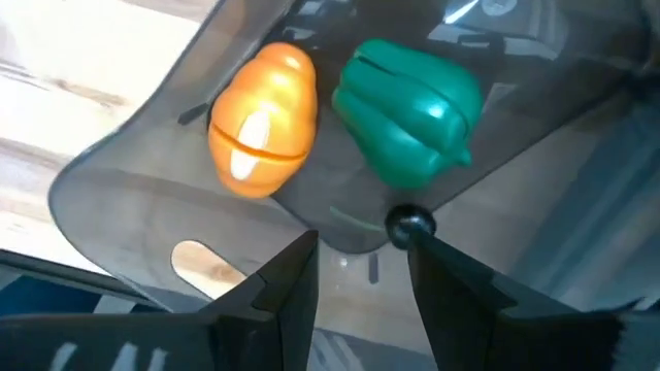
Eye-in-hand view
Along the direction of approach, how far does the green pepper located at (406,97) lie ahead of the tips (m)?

0.020 metres

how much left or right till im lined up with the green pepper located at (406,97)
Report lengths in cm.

Right 1.3 centimetres

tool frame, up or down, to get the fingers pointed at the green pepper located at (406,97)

Up

